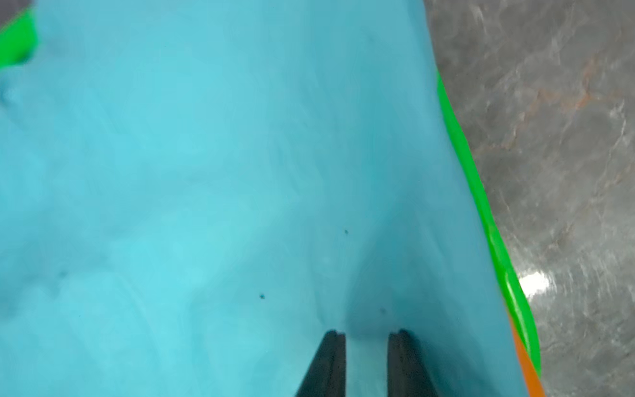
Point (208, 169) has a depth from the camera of 13.1 cm.
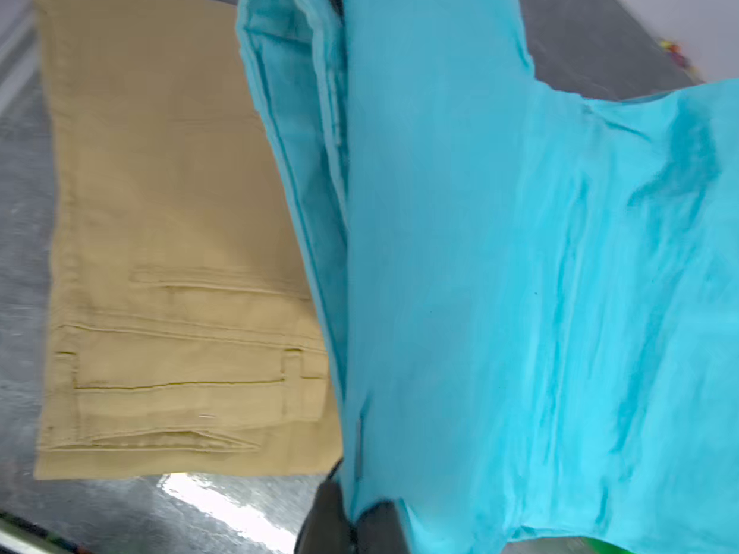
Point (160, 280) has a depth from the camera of 27.2 cm.
